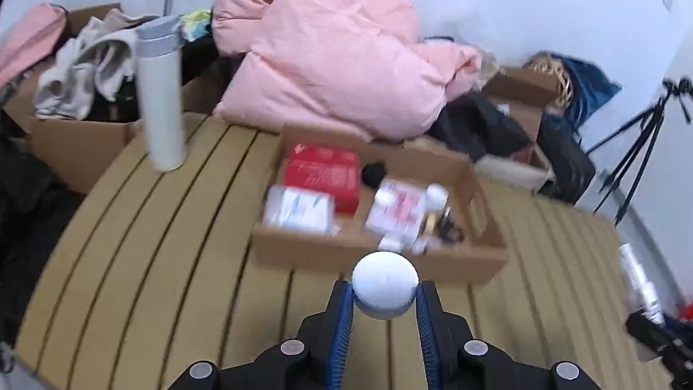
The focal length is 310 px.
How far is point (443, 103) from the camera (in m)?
0.562
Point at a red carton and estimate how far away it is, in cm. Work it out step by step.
Location: (323, 173)
Edge pixels: (284, 165), (360, 188)
Apparent size = √((360 − 284)² + (188 − 165)²) = 79 px
True size ≈ 10.9 cm
Depth = focal length × true size / apparent size = 310 × 10.9 / 79 = 42.8 cm
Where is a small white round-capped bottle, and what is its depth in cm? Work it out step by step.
Location: (384, 283)
Edge pixels: (374, 317), (392, 252)
Apparent size = √((392 − 374)² + (317 − 252)²) = 67 px
True size ≈ 2.8 cm
Depth = focal length × true size / apparent size = 310 × 2.8 / 67 = 13.0 cm
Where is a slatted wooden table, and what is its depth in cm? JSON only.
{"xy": [186, 253], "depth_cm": 30.4}
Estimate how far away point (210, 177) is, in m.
0.392
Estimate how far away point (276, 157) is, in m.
0.399
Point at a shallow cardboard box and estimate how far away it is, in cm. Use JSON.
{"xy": [319, 250], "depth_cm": 31.0}
